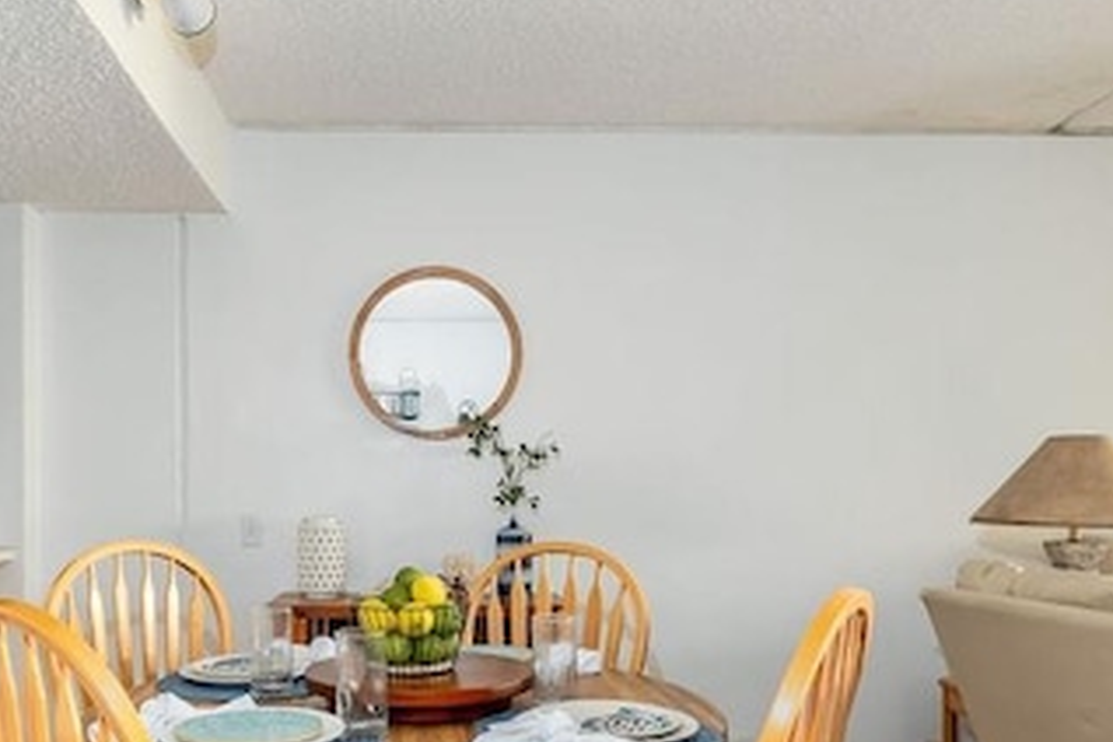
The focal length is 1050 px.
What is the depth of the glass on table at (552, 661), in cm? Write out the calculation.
Endpoints: (555, 611), (555, 701)
Real span: about 15.7 cm
Apparent span = 701 - 611 = 90 px
Depth = focal length * real span / apparent span = 1050 * 15.7 / 90 = 183.2 cm
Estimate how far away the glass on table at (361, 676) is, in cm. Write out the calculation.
Endpoints: (359, 630), (359, 734)
Real span: about 15.7 cm
Apparent span = 734 - 630 = 104 px
Depth = focal length * real span / apparent span = 1050 * 15.7 / 104 = 158.5 cm
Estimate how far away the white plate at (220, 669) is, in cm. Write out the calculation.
Endpoints: (178, 670), (254, 669)
Real span: about 13.7 cm
Apparent span = sqrt((254 - 178)^2 + (670 - 669)^2) = 76 px
Depth = focal length * real span / apparent span = 1050 * 13.7 / 76 = 189.3 cm
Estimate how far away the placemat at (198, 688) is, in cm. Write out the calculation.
Endpoints: (160, 681), (246, 694)
Real span: about 15.1 cm
Apparent span = sqrt((246 - 160)^2 + (694 - 681)^2) = 87 px
Depth = focal length * real span / apparent span = 1050 * 15.1 / 87 = 182.2 cm
